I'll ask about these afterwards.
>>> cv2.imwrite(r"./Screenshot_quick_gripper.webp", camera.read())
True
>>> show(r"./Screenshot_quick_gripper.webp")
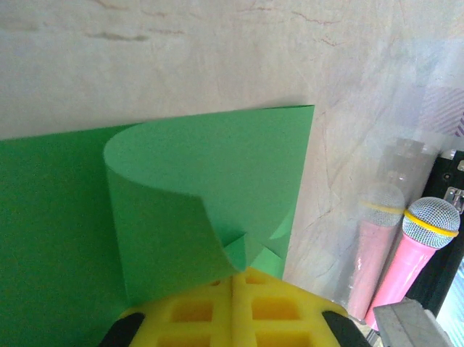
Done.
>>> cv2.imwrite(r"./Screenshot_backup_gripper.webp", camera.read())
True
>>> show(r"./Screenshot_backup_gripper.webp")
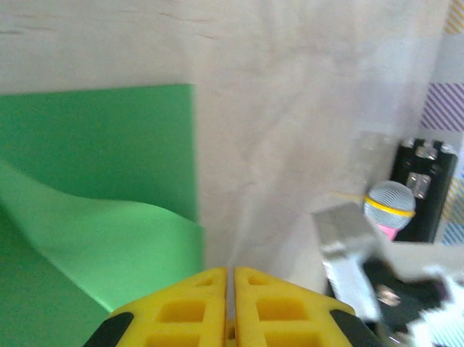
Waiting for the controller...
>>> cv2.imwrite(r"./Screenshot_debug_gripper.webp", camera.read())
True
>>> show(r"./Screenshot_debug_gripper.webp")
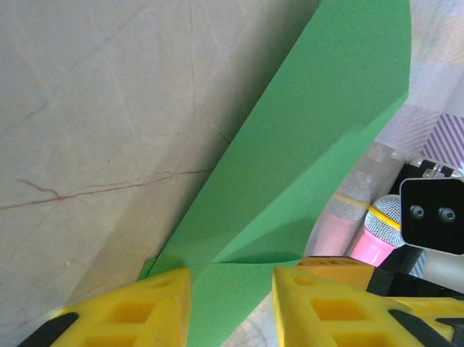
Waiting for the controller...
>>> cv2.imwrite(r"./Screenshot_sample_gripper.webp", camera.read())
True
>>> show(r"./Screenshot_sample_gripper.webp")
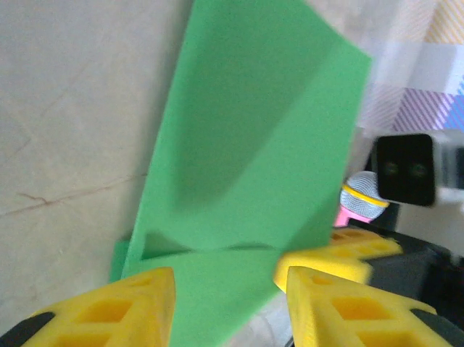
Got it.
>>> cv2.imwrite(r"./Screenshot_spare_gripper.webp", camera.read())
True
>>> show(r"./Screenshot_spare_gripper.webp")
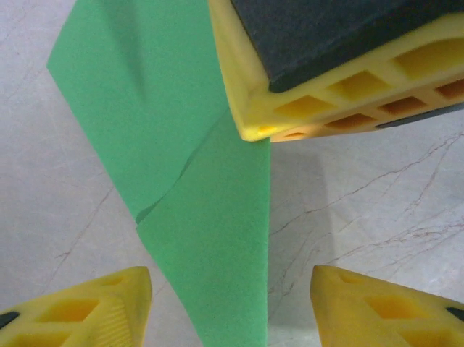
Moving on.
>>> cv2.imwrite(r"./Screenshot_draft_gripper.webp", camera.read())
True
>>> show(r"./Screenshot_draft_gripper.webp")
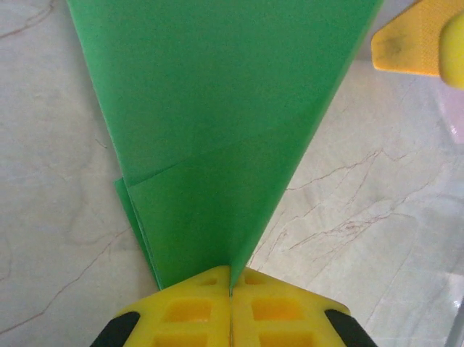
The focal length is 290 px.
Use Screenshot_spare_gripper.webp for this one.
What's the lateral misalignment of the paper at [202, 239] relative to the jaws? Roughly 11mm left.
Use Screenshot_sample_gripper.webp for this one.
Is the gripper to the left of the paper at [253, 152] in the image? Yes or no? yes
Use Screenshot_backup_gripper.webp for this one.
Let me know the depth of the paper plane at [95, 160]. Somewhere near 97mm.
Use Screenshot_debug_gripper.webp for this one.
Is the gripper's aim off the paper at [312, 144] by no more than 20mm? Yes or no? no
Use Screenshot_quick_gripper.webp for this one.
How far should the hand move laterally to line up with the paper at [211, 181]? Should be 5mm left.
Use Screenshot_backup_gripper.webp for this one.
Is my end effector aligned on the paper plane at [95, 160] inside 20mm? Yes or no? no
